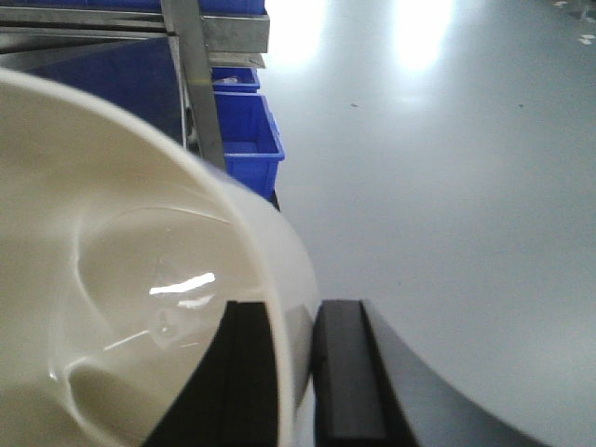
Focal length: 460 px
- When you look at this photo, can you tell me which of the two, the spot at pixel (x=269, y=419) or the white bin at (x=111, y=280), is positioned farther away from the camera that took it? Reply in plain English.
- Measured from the camera, the farther of the spot at pixel (x=269, y=419) and the white bin at (x=111, y=280) is the white bin at (x=111, y=280).
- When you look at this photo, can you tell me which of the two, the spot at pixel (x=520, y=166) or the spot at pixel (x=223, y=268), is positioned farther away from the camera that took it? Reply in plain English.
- Measured from the camera, the farther of the spot at pixel (x=520, y=166) and the spot at pixel (x=223, y=268) is the spot at pixel (x=520, y=166).
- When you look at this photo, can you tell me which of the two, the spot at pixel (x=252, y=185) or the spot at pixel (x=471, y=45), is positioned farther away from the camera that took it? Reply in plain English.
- Measured from the camera, the farther of the spot at pixel (x=252, y=185) and the spot at pixel (x=471, y=45) is the spot at pixel (x=471, y=45).
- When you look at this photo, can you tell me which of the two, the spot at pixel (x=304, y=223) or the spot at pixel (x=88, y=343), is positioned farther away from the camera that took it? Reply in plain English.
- Measured from the camera, the farther of the spot at pixel (x=304, y=223) and the spot at pixel (x=88, y=343) is the spot at pixel (x=304, y=223).
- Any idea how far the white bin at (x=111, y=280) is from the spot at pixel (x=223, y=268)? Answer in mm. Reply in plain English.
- The straight-line distance between the white bin at (x=111, y=280) and the spot at pixel (x=223, y=268) is 39mm.
